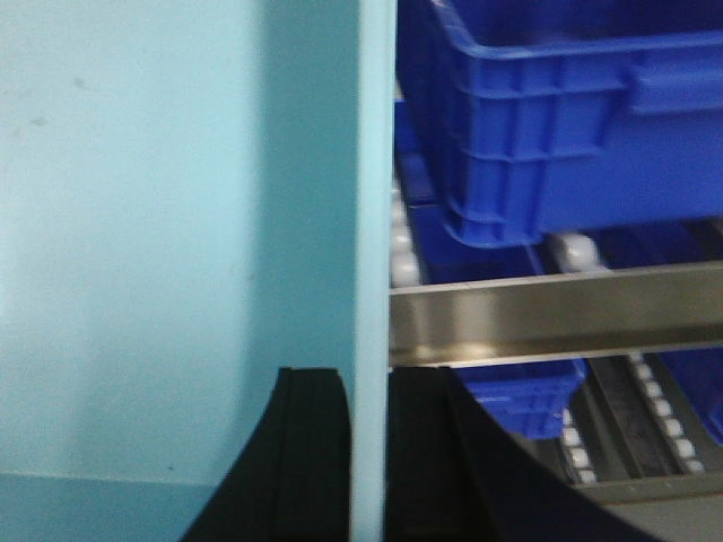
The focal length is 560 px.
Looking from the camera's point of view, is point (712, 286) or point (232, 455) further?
point (712, 286)

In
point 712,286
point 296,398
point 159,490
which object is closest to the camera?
point 296,398

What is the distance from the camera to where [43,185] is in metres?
0.194

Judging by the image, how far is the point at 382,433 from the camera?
0.096m

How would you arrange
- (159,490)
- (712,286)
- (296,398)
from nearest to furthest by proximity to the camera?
(296,398) → (159,490) → (712,286)

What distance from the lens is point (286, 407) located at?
0.097 metres

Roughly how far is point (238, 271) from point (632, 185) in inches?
14.09

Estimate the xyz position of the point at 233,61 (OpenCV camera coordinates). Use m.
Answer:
(-0.045, -0.068, 0.198)

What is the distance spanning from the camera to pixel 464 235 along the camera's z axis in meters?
0.468

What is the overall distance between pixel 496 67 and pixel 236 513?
1.140ft

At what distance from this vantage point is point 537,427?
2.951ft

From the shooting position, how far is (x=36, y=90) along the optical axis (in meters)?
0.193

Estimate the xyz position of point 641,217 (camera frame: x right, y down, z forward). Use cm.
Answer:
(23.0, -2.9, 46.0)

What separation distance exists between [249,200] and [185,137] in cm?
3.1

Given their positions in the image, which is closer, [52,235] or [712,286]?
[52,235]

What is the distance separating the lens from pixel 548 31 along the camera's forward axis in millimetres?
764

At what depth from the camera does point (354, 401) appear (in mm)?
101

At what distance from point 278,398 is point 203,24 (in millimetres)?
153

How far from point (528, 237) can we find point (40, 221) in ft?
1.217

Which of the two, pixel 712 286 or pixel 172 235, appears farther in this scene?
pixel 712 286

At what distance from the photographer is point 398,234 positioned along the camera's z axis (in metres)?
0.536

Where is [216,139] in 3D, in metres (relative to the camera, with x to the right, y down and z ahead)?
(-0.051, -0.040, 0.195)
